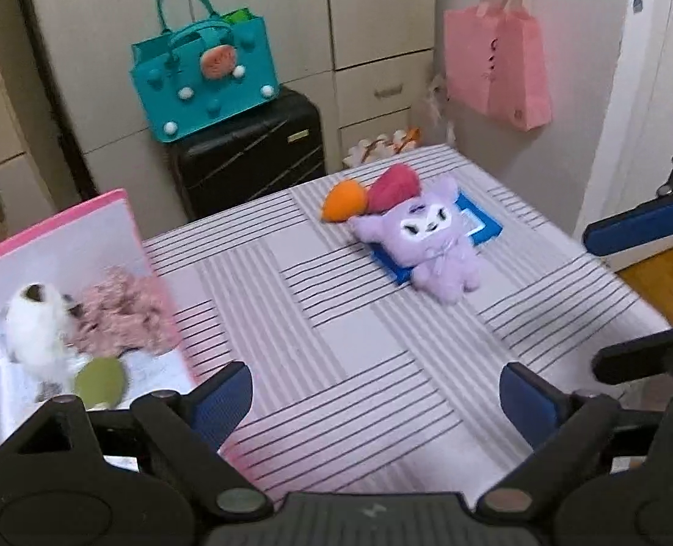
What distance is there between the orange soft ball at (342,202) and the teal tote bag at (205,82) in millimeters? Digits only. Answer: 590
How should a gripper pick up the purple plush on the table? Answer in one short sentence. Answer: Close gently around its soft body and lift it straight up.
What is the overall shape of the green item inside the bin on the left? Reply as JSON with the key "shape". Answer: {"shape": "round"}
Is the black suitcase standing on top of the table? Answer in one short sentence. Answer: No, the suitcase is behind the table.
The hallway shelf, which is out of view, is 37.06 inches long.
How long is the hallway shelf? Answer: 37.06 inches
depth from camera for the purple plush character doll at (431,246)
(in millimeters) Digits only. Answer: 386
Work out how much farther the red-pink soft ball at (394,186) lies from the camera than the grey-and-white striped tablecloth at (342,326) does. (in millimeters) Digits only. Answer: 64
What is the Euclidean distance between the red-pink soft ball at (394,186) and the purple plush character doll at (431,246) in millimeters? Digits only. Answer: 92
